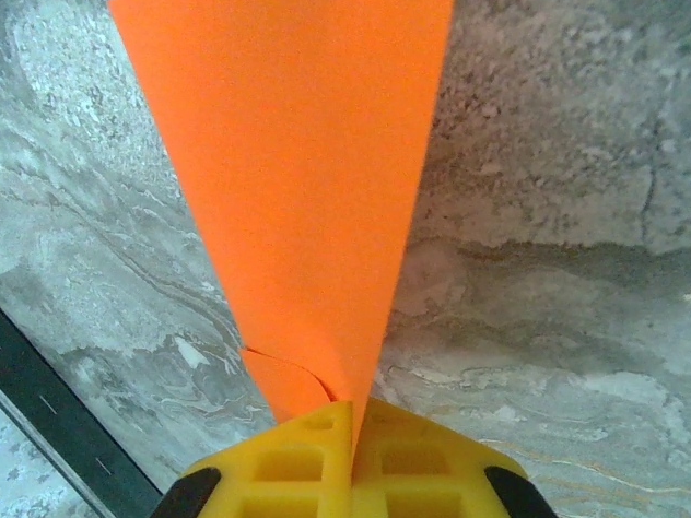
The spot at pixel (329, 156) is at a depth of 8.1 cm.
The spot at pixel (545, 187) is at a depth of 6.6 cm.
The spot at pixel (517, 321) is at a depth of 8.2 cm.
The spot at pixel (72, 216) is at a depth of 18.5 cm.
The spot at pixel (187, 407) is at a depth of 23.3 cm.
